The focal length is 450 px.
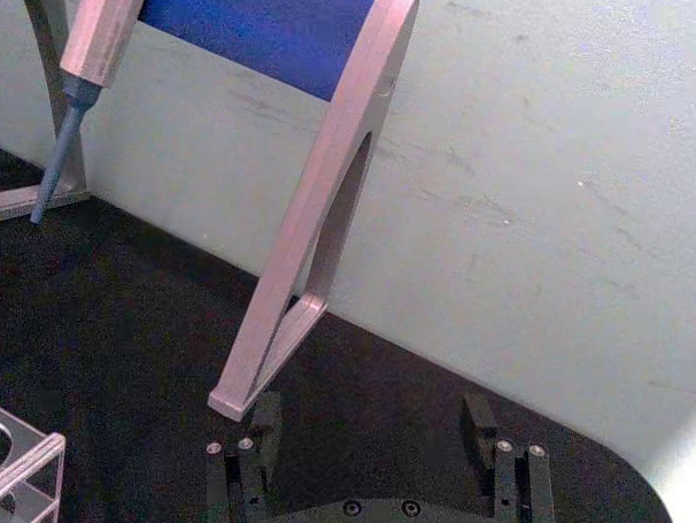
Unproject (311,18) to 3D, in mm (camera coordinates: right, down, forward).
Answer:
(-21, -139, 258)

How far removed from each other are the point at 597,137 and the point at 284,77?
9.47 inches

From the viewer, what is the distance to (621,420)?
1.337 ft

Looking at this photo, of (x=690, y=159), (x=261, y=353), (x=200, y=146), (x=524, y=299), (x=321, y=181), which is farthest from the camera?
(x=200, y=146)

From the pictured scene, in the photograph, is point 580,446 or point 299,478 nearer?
point 299,478

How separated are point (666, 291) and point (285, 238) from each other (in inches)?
12.32

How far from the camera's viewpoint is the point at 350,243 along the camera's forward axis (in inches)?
16.76

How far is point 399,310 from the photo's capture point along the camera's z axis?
434mm

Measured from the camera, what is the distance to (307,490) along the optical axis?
0.893 ft

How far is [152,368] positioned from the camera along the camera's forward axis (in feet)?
1.022

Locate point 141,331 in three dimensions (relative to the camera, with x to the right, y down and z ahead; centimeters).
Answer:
(-15.4, 5.3, 33.8)

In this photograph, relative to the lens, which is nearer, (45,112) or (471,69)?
(471,69)

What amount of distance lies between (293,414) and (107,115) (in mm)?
358

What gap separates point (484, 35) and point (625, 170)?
0.150 metres

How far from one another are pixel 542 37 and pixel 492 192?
4.70 inches

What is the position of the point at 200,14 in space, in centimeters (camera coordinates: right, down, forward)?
(-9.0, -15.0, 27.4)

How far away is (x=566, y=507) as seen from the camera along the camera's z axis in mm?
333

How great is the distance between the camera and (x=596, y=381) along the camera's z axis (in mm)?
402

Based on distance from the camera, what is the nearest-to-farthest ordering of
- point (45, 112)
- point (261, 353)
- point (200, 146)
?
point (261, 353)
point (200, 146)
point (45, 112)

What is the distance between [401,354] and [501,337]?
0.307ft

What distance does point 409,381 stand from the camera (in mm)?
398

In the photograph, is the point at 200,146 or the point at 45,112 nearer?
the point at 200,146

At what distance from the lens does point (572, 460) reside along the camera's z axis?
14.99 inches
